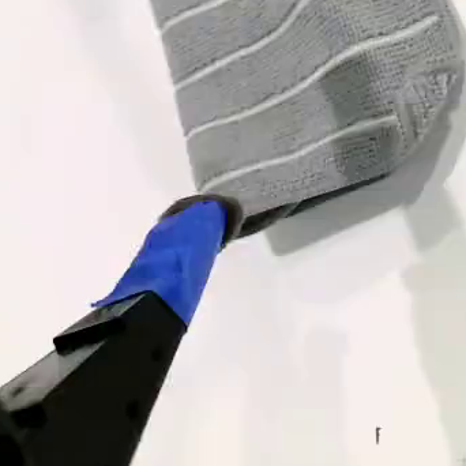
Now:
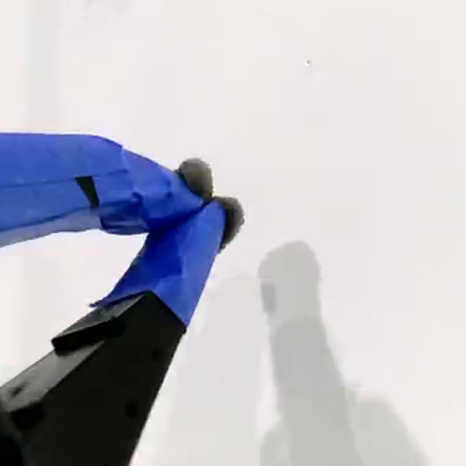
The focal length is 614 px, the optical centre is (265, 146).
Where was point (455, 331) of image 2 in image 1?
out of view
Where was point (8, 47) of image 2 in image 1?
[69, 33]
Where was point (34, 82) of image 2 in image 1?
[126, 59]
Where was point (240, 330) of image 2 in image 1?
out of view
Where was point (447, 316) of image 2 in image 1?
out of view
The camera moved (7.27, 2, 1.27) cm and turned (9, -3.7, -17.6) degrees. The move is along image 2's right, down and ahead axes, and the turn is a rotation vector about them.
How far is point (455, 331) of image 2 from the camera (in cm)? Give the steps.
In image 1: out of view, so can't triangulate
Depth ≈ 11.9 cm
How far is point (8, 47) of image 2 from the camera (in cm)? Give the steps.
In image 1: (69, 33)
Lens distortion: small
With the camera's turn undone = (69, 33) rotated by (-9, 3.7, 17.6) degrees = (142, 85)
Parallax in x = 142 - 8 = 134 px
Pixels from centre = 142 - 265 = -123 px
Depth = (focal length × move right - pixels from centre × move ahead) / parallax = (614 × 7.27 - (-123) × 1.27) / 134 = (4463.78 - (-156.21)) / 134 = 4619.99 / 134 = 34.5 cm
